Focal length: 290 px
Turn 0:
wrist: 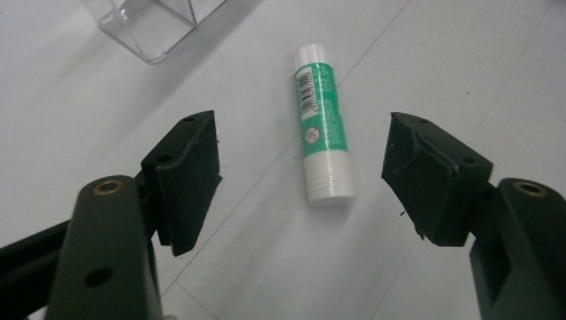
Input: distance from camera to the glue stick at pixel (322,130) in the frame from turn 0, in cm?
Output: about 16 centimetres
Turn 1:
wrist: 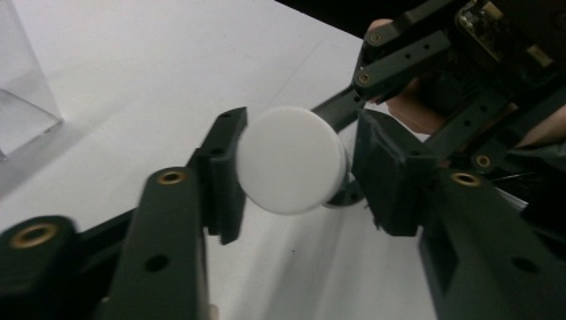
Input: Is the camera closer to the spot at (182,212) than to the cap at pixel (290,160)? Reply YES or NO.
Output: YES
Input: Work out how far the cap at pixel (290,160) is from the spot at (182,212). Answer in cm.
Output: about 4 centimetres
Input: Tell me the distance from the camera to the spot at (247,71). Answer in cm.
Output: about 30 centimetres
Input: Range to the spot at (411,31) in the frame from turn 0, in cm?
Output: about 22 centimetres
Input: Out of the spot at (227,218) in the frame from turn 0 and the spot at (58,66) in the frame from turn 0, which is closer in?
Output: the spot at (227,218) in the frame from turn 0
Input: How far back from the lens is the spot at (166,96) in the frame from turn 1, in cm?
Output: about 24 centimetres
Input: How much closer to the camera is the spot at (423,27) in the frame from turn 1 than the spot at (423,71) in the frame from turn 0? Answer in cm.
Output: 6 centimetres
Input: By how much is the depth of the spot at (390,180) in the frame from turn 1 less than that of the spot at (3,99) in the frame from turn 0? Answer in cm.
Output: 10 centimetres
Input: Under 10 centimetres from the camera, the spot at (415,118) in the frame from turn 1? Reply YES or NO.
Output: NO
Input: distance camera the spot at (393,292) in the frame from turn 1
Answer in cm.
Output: about 18 centimetres
